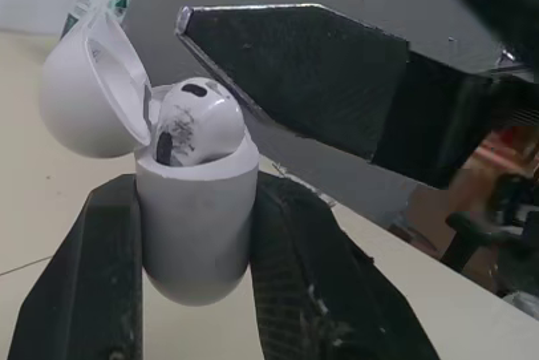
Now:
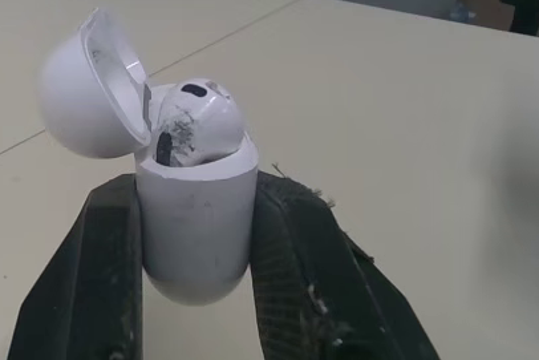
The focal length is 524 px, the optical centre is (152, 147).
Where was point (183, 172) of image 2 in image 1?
moved
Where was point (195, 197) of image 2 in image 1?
moved
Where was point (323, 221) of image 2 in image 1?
on the gripper
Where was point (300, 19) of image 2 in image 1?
hidden
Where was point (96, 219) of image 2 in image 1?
on the gripper
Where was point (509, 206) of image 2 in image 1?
out of view
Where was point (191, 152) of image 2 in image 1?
moved
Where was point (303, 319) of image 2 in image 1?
on the gripper
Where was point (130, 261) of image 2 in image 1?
on the gripper
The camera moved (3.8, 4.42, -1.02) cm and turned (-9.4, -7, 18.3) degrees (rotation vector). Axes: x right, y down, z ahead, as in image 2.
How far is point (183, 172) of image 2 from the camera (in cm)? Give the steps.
In image 1: it moved, so can't triangulate
Depth by eye ≈ 7.7 cm
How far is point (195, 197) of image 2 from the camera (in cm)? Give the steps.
In image 1: it moved, so can't triangulate
Depth by eye ≈ 7.6 cm
